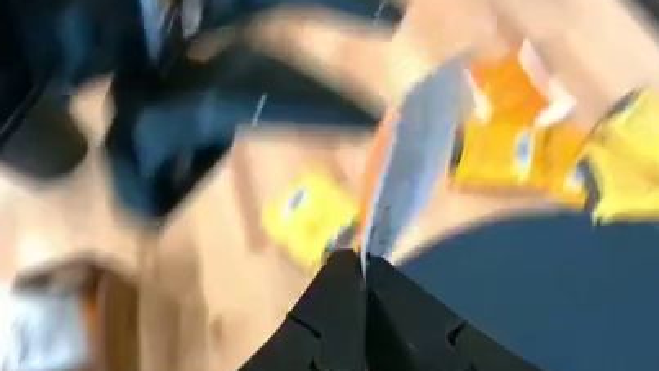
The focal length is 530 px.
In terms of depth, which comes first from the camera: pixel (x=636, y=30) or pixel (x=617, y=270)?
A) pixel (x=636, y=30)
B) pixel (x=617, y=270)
B

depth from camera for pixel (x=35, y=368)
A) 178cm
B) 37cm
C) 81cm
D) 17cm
B

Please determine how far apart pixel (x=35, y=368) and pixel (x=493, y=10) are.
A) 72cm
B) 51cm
B

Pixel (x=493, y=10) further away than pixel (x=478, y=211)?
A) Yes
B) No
A

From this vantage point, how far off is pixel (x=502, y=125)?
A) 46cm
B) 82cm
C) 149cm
A

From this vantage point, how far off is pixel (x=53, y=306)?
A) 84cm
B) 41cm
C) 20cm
B

